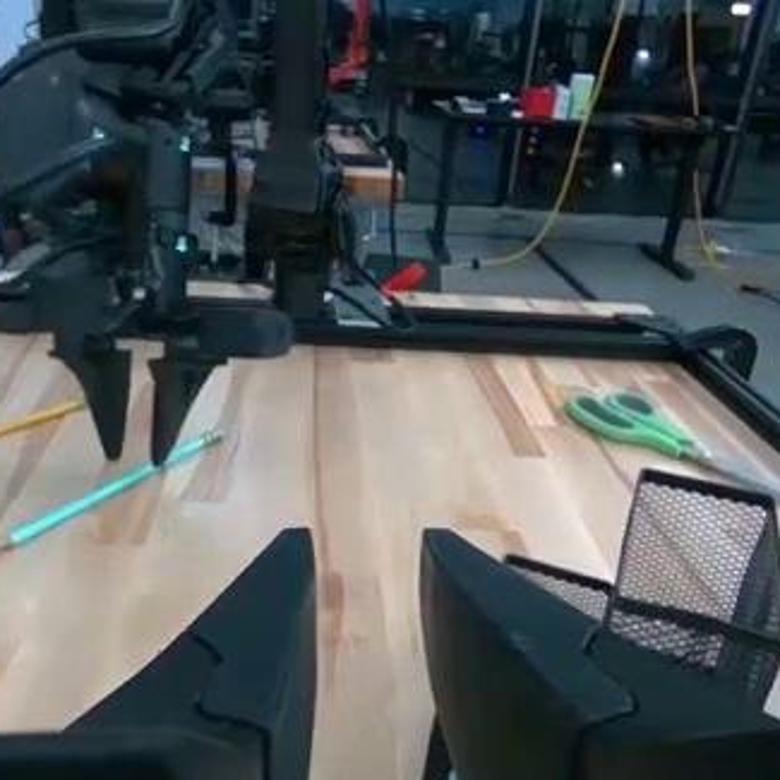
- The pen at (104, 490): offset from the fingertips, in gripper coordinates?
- 13.9 cm left, 14.8 cm down and 34.4 cm forward
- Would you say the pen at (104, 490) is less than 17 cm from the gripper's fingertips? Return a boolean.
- False
